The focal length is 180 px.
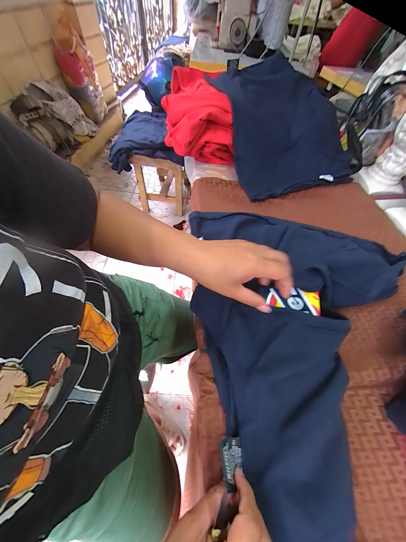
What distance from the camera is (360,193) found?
1.664 feet

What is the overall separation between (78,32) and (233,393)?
2357mm

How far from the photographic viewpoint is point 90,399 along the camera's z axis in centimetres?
20.8

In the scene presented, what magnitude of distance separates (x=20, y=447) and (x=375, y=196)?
0.904 meters

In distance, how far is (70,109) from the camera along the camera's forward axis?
4.093ft

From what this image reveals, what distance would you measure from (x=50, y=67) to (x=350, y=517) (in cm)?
229.7

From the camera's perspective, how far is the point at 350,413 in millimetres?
267

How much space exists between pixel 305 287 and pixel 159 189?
1510 millimetres

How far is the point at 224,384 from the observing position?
0.245 m

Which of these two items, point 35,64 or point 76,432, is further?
point 35,64

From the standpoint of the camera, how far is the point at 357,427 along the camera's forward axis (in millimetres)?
259

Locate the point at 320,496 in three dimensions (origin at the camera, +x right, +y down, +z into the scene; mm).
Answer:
(120, 230, 185)

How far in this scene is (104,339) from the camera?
234mm

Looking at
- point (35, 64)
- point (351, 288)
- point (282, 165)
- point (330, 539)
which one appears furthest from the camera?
point (35, 64)

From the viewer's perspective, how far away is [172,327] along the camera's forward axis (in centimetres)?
43.9

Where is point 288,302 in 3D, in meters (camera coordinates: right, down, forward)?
(0.139, 0.051, 0.295)

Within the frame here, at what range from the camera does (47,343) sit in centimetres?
16.0

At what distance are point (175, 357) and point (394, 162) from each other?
844 millimetres

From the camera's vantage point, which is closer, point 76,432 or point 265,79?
point 76,432

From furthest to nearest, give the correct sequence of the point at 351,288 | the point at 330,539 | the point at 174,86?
the point at 174,86 > the point at 351,288 > the point at 330,539

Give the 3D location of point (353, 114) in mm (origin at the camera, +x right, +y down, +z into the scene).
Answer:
(434, -449, 523)

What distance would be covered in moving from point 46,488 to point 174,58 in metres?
1.424

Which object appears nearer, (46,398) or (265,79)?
(46,398)
